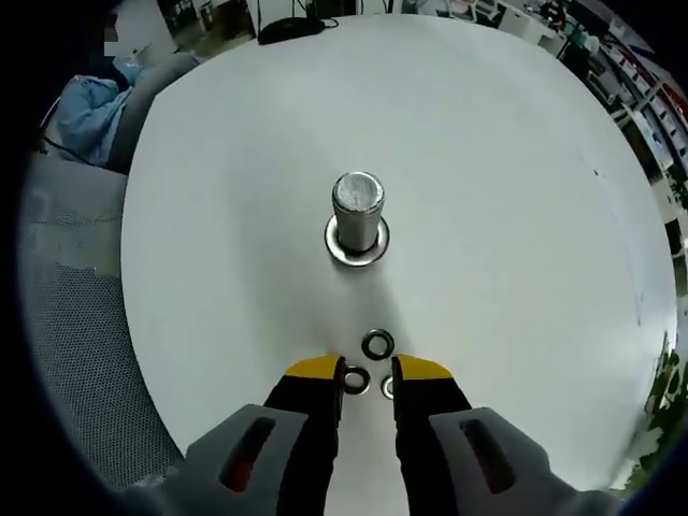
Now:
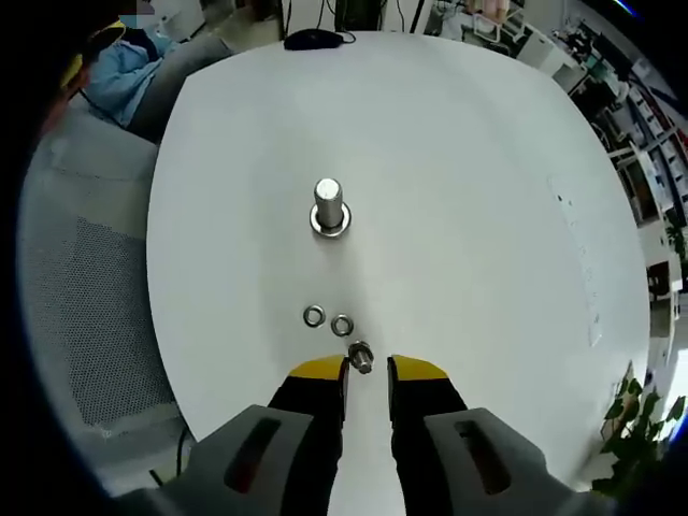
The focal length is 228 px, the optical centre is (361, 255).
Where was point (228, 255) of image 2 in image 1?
[218, 309]
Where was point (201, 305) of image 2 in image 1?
[198, 378]
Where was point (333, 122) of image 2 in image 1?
[333, 108]
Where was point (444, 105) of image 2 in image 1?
[459, 81]
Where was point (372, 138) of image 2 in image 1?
[388, 122]
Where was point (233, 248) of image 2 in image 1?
[223, 300]
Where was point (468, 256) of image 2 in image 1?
[533, 261]
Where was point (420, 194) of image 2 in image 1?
[467, 187]
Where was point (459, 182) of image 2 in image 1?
[504, 167]
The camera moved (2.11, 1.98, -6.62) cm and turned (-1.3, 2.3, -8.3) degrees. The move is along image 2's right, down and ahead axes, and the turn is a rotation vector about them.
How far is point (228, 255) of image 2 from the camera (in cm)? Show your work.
In image 1: (218, 309)
Lens distortion: too large to triangulate
Depth by eye ≈ 19.3 cm
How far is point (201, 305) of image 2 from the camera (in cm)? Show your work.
In image 1: (198, 378)
Lens distortion: too large to triangulate
Depth by eye ≈ 17.9 cm
